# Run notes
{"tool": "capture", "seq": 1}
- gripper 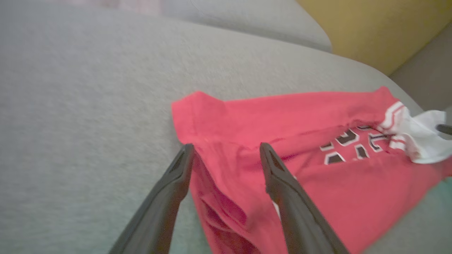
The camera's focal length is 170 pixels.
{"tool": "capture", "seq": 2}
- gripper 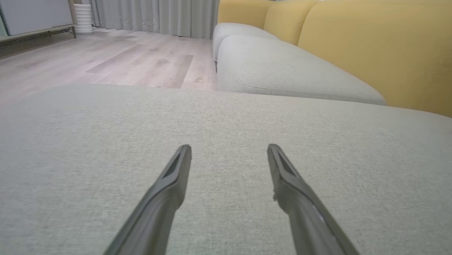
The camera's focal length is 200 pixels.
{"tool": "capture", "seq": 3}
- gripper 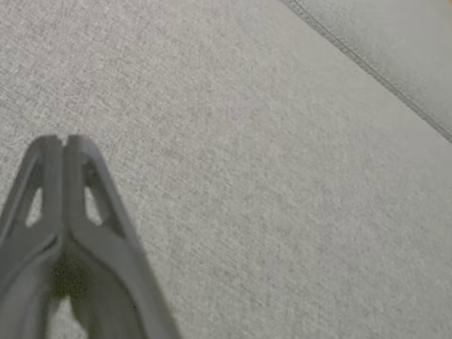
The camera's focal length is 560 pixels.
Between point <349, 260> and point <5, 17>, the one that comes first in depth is point <5, 17>.
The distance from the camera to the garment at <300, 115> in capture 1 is 19.9cm.
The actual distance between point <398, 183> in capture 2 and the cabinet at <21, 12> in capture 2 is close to 263.3cm.
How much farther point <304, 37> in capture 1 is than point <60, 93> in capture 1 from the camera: 41.5cm.
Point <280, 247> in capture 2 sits 14.7cm from the camera.
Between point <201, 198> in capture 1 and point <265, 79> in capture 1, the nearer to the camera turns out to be point <201, 198> in capture 1.
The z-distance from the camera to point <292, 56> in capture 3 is 34.9cm.
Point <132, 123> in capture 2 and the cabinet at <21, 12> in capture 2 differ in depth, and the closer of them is point <132, 123> in capture 2.
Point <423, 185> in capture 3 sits 36.2cm from the camera.
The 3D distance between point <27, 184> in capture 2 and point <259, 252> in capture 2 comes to 21.2cm.
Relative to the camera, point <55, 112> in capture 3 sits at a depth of 17.6cm.
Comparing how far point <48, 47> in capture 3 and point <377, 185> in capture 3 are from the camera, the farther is point <377, 185> in capture 3.
